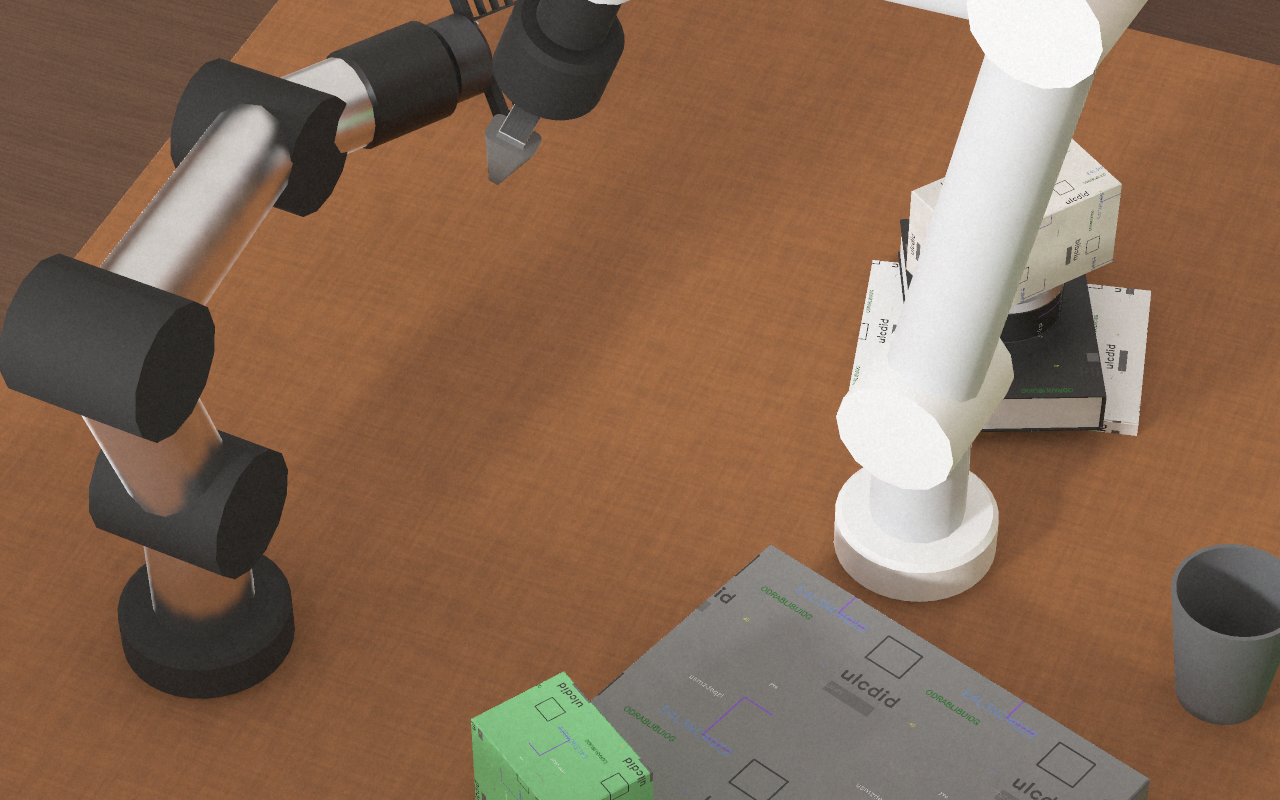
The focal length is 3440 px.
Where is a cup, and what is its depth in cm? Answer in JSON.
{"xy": [1225, 631], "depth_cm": 215.5}
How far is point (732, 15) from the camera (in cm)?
264.2
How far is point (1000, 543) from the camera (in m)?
2.244
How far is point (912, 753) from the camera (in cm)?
204.5
